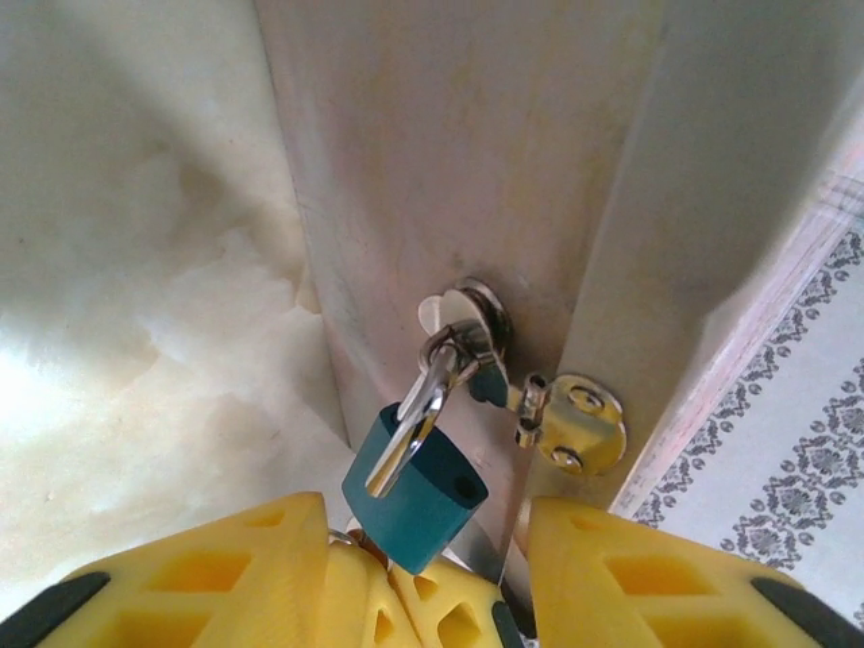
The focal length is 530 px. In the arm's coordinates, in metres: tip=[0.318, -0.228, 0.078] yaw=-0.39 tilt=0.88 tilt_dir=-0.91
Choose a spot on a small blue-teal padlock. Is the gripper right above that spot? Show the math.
Small blue-teal padlock: pixel (416, 493)
Going straight down, the gripper lands at: (392, 488)
Offset right in the image ≈ 0.003 m
Offset up in the image ≈ -0.001 m
Image right, in the arm's axes = (cos(yaw), sin(yaw)) = (cos(-0.39), sin(-0.39)) = (0.925, -0.380)
Image up, in the arm's axes = (-sin(yaw), cos(yaw)) = (0.380, 0.925)
Move = offset right × image right + offset up × image up = 0.003 × (0.925, -0.380) + (-0.001) × (0.380, 0.925) = (0.002, -0.002) m
New position = tip + move = (0.318, -0.228) + (0.002, -0.002) = (0.320, -0.230) m
Length of the move = √(0.002² + (-0.002)²) = 0.003 m
Lined up (within 0.02 m)? 0.003 < 0.02, so yes
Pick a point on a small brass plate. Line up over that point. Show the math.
Small brass plate: pixel (578, 421)
Going straight down, the gripper lands at: (392, 488)
Offset right in the image ≈ 0.018 m
Offset up in the image ≈ 0.027 m
Image right, in the arm's axes = (cos(yaw), sin(yaw)) = (cos(-0.39), sin(-0.39)) = (0.925, -0.380)
Image up, in the arm's axes = (-sin(yaw), cos(yaw)) = (0.380, 0.925)
Move = offset right × image right + offset up × image up = 0.018 × (0.925, -0.380) + 0.027 × (0.380, 0.925) = (0.027, 0.018) m
New position = tip + move = (0.318, -0.228) + (0.027, 0.018) = (0.345, -0.210) m
Length of the move = √(0.027² + 0.018²) = 0.032 m
Lined up to begin with (within 0.02 m)? 0.032 ≥ 0.02, so no
